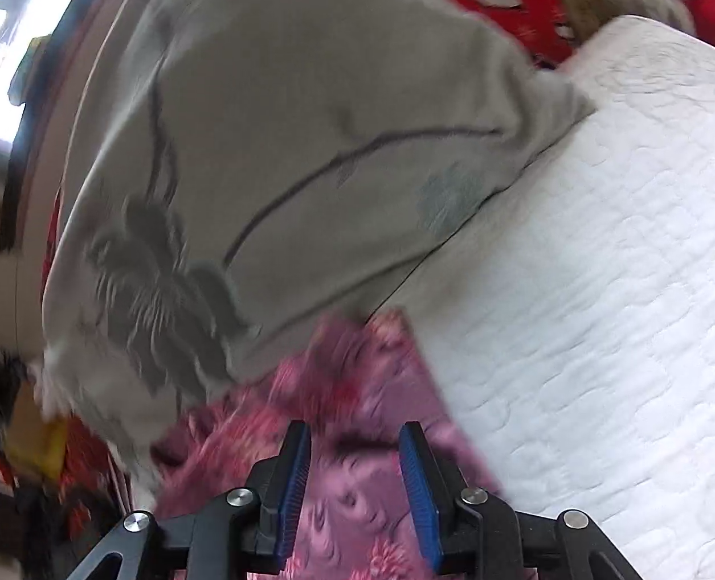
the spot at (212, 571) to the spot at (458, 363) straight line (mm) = 150
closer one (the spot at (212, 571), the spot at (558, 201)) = spot at (212, 571)
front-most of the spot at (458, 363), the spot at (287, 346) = spot at (458, 363)
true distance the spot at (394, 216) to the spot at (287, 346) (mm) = 114
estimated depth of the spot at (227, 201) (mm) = 186
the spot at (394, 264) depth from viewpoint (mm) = 208
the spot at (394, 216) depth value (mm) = 191
